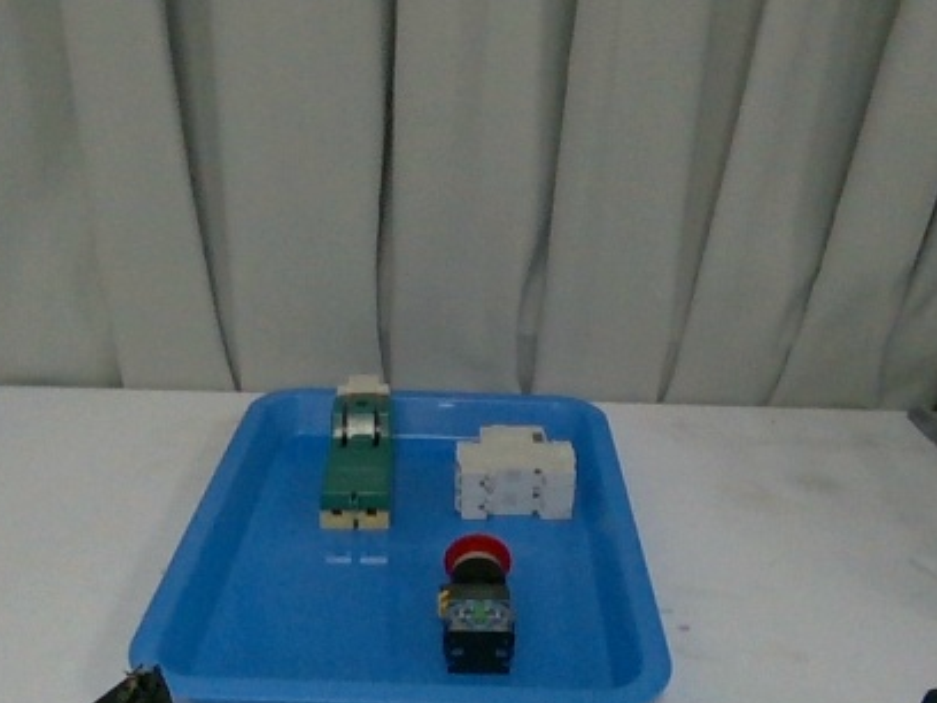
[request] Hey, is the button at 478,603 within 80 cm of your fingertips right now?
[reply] yes
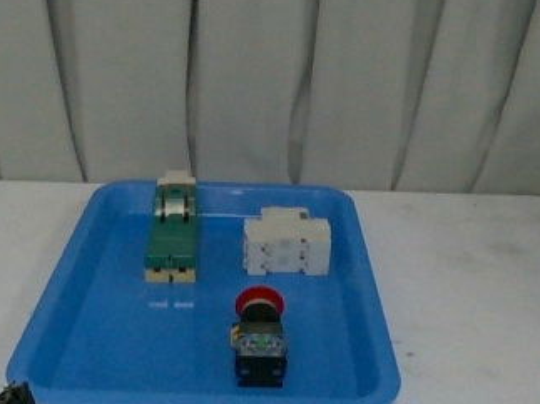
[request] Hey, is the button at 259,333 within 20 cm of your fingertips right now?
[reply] no
